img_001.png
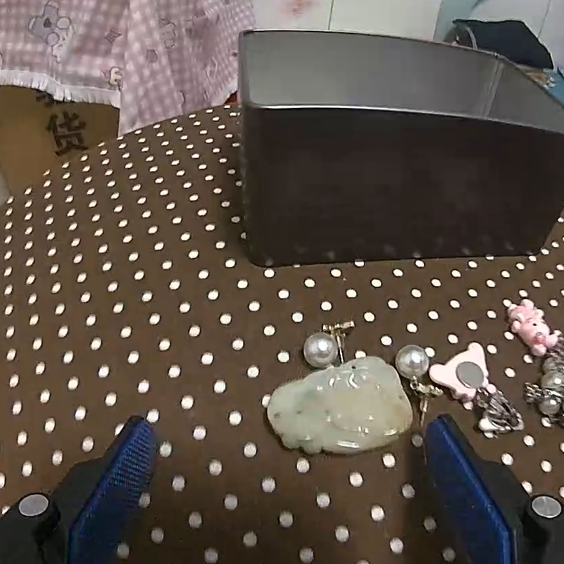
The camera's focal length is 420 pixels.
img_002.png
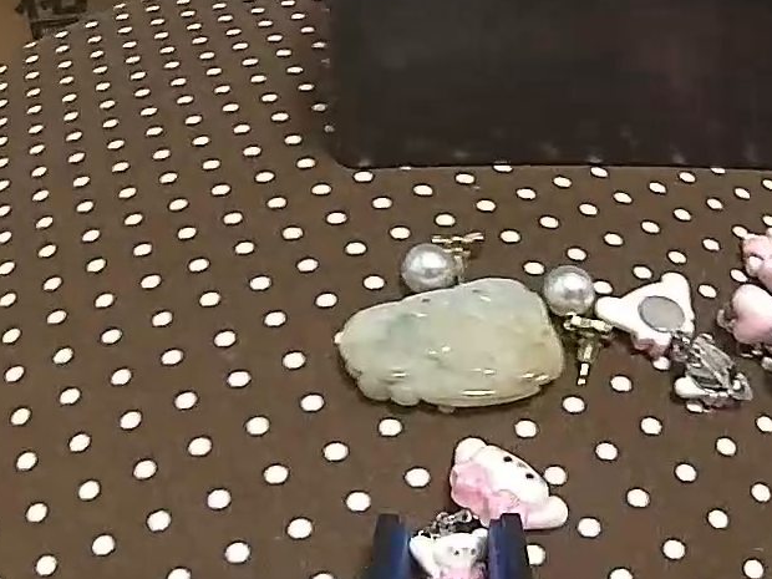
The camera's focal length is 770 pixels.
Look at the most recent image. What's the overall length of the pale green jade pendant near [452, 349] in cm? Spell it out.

Four centimetres

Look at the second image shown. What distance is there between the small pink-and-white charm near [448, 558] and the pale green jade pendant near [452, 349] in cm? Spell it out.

Four centimetres

